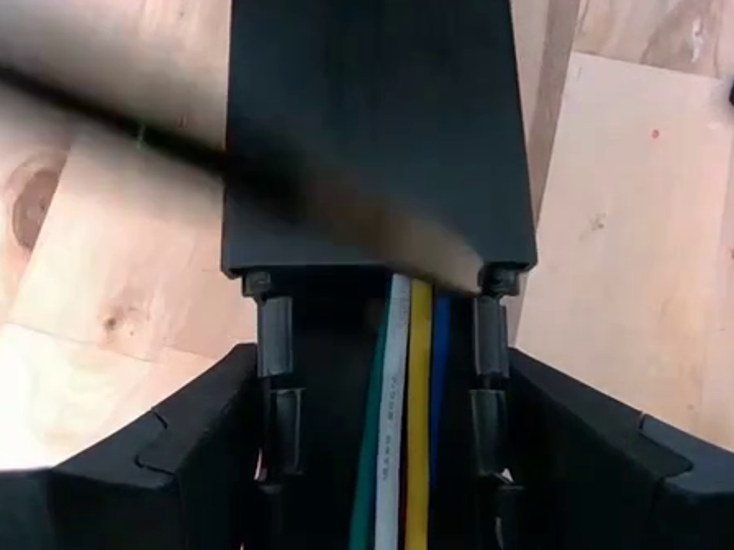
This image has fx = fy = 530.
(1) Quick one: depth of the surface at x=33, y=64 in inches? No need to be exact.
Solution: 6 inches
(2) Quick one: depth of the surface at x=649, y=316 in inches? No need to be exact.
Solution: 5 inches
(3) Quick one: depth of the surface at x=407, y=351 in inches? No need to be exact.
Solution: 4 inches
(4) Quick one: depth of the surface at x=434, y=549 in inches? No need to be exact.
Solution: 3 inches
